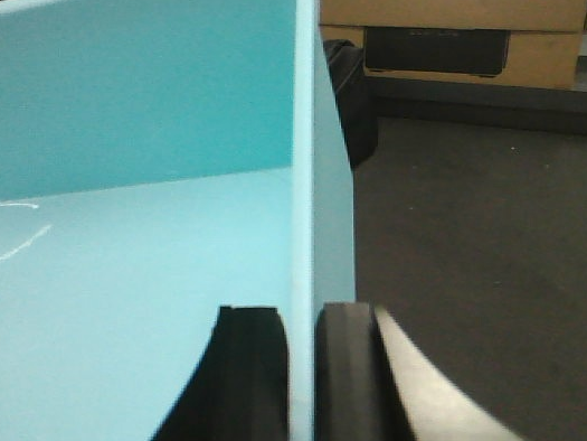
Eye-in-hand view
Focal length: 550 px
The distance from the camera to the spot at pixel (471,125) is 103 centimeters.
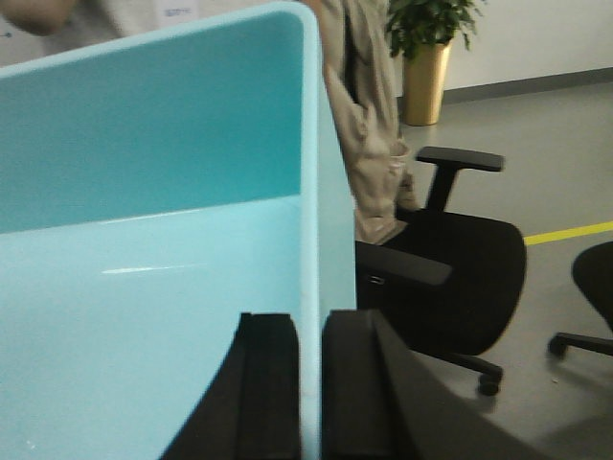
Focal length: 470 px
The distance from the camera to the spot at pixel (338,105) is 96 centimeters.
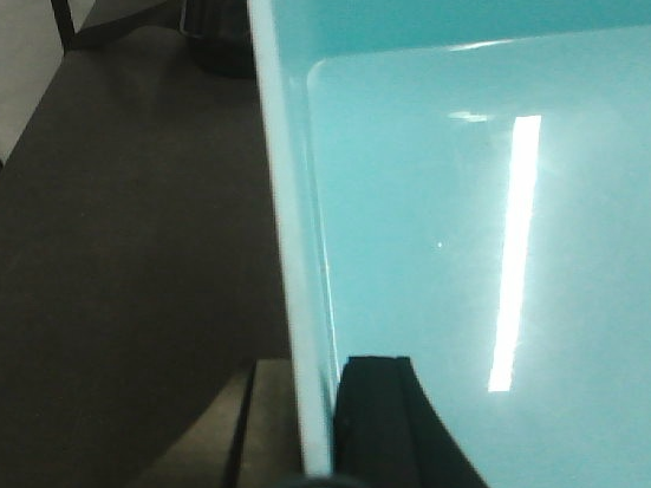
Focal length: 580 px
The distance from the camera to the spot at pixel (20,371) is 47 centimeters.
